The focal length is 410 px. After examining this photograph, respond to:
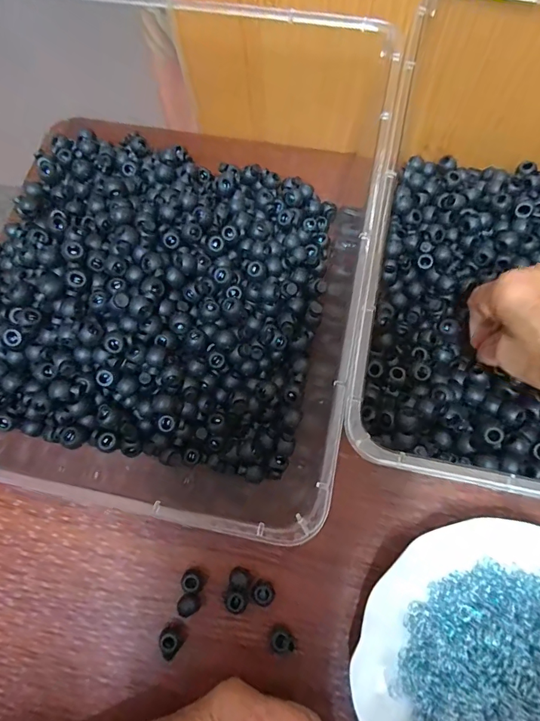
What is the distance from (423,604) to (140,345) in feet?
0.84

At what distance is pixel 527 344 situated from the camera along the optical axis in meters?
0.22

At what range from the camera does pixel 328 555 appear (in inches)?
11.79

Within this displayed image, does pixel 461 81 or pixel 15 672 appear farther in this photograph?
pixel 461 81

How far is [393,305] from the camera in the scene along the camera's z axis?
0.32 meters

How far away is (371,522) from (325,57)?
1.192 feet

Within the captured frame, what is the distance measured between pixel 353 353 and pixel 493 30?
0.26 metres

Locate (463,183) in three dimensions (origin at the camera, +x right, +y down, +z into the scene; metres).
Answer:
(0.159, -0.145, 0.335)

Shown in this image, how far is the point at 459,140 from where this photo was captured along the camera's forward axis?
360mm

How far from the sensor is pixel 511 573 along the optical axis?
27.2 cm

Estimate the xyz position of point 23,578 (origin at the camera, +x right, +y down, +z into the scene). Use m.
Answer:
(-0.181, 0.160, 0.299)

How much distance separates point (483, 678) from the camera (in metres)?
0.24

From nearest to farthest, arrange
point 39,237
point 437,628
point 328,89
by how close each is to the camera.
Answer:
point 437,628
point 39,237
point 328,89

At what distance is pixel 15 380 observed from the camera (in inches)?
10.96

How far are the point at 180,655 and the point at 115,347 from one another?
21.3cm

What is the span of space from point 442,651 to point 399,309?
232 mm

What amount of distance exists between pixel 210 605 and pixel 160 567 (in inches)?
1.82

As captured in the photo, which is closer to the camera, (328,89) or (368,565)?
(368,565)

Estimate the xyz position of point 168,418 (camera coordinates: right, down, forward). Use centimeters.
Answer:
(-7.0, 4.0, 28.0)

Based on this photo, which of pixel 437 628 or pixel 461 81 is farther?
pixel 461 81

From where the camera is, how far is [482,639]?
0.25 meters

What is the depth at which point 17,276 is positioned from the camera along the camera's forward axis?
290mm

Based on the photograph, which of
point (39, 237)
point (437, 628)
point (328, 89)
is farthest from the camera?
point (328, 89)
